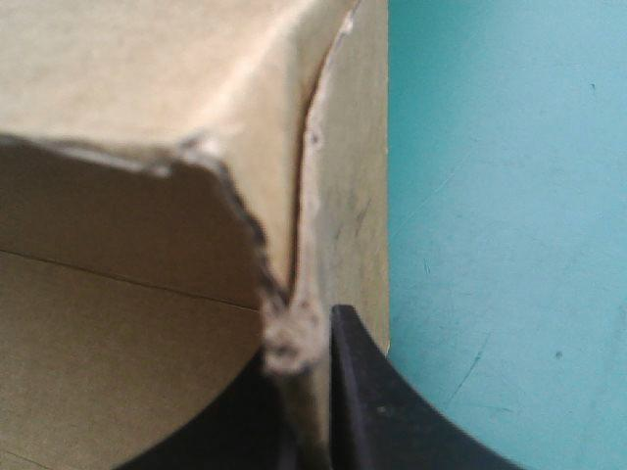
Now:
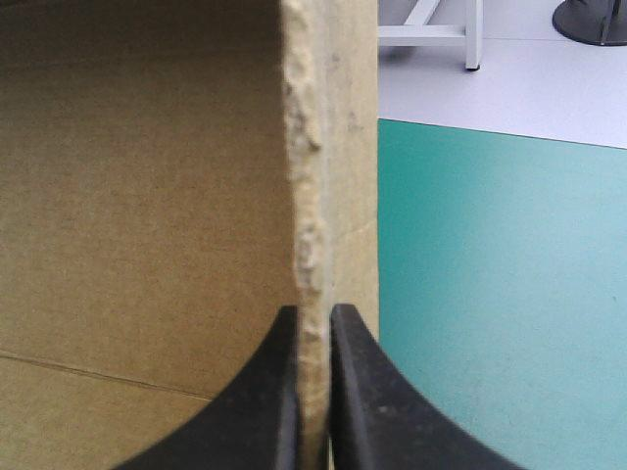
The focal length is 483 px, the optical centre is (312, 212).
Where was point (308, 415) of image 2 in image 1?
moved
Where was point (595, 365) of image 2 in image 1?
[550, 181]
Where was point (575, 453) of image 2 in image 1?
[511, 306]
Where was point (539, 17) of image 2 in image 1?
out of view
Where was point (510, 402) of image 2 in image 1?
[423, 243]
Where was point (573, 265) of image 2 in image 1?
[531, 46]
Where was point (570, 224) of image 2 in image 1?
out of view
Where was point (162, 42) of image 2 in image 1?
out of view
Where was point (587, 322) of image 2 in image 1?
[543, 122]
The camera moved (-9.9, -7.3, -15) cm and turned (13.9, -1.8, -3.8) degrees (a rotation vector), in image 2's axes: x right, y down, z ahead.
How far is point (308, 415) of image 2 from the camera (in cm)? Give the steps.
In image 1: it moved, so can't triangulate
Depth by eye: about 9.3 cm
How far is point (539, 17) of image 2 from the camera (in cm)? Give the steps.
In image 1: out of view, so can't triangulate
Depth by eye: about 202.9 cm
